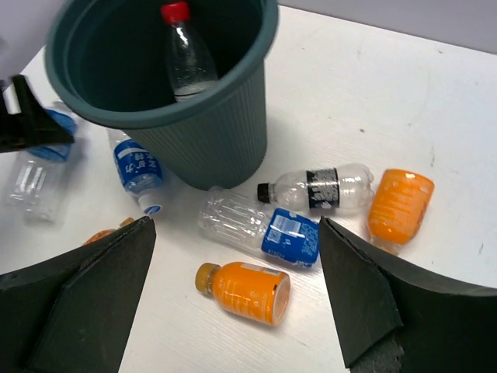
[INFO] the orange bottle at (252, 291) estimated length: 0.122m
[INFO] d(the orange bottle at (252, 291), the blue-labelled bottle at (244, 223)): 0.089m
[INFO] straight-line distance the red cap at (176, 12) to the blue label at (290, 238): 0.304m
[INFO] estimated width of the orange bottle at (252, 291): 0.061m
